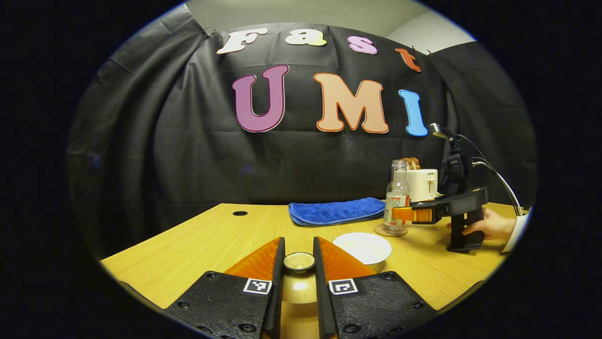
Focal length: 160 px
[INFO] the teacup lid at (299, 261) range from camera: 4.2in.
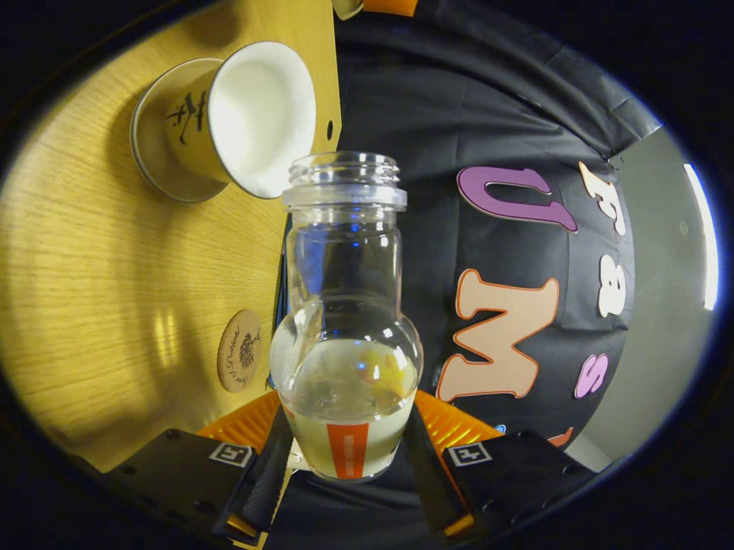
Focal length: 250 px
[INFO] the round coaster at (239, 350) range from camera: 8.7in.
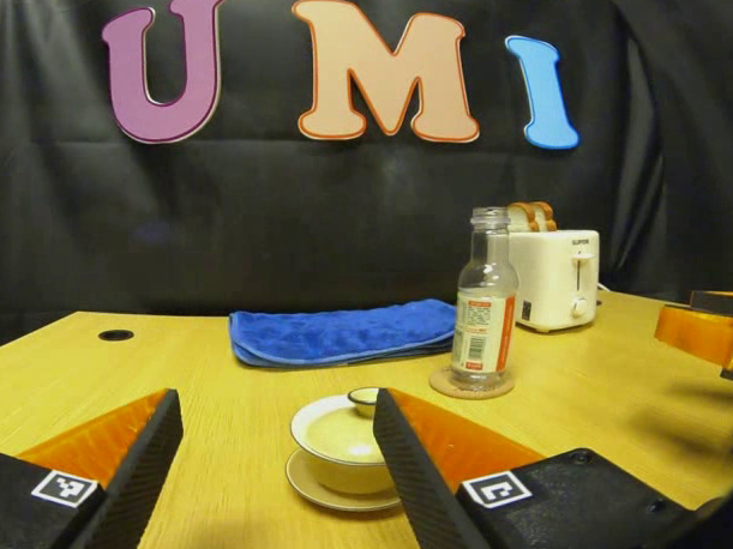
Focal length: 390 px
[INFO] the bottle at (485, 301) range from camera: 13.0in.
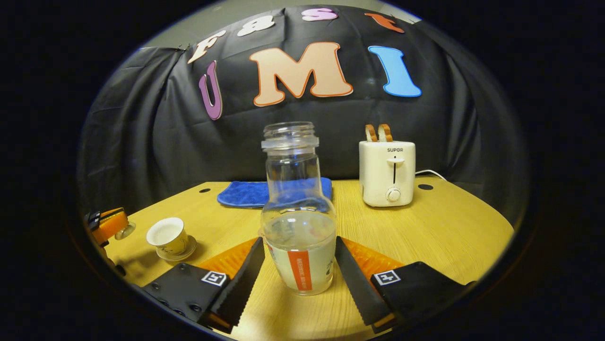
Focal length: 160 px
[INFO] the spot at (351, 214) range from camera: 11.9in.
